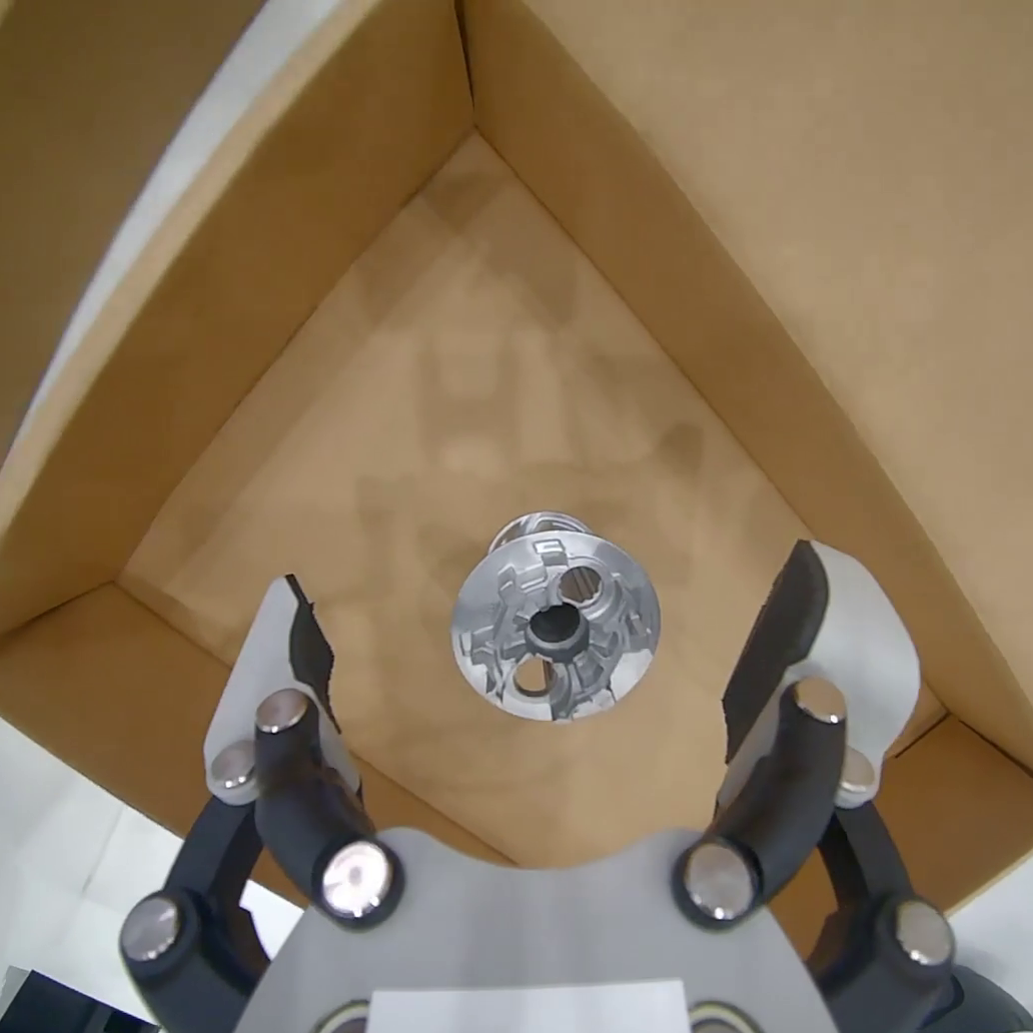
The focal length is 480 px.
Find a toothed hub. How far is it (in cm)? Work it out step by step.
Location: (555, 633)
Endpoints: (474, 570), (638, 680)
Span in the image = √((638 − 474)² + (680 − 570)²) = 197 px
True span ≈ 5.5 cm
Depth = focal length × true span / span in the image = 480 × 5.5 / 197 = 13.4 cm
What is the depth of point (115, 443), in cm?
11.7
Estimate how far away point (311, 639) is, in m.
0.099
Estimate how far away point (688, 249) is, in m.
0.105
